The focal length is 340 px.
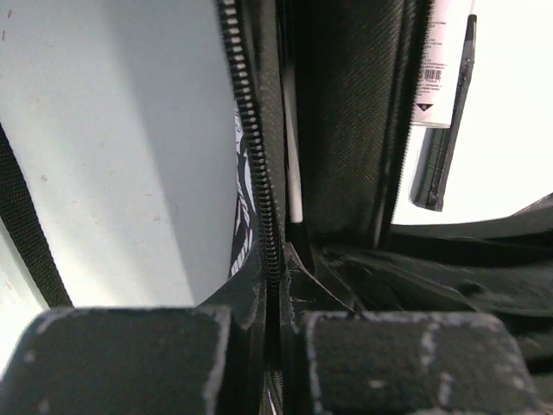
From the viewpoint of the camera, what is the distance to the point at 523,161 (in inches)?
20.54

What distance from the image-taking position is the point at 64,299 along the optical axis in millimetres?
205

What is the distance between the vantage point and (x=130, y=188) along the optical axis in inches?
8.44

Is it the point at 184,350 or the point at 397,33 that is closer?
the point at 184,350

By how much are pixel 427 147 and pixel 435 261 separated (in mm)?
233

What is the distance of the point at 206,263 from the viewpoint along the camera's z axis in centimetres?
25.5

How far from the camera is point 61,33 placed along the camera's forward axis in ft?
0.589

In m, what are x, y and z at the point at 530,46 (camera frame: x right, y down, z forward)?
(0.345, -0.221, 0.455)

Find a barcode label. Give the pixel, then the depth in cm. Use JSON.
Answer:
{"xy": [436, 73], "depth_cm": 27.1}

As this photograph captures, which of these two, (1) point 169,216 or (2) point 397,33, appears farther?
(1) point 169,216

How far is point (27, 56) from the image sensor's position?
17.4 cm

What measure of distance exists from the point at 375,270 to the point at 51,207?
0.605 feet

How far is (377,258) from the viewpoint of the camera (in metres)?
0.172

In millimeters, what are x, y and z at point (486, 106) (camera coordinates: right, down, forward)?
(267, -130, 426)

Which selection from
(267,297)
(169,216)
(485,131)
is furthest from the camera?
(485,131)

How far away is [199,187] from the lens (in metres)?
0.239

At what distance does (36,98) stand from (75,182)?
4.9 cm

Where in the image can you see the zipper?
[253,174]

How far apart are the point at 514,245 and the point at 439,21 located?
7.71 inches
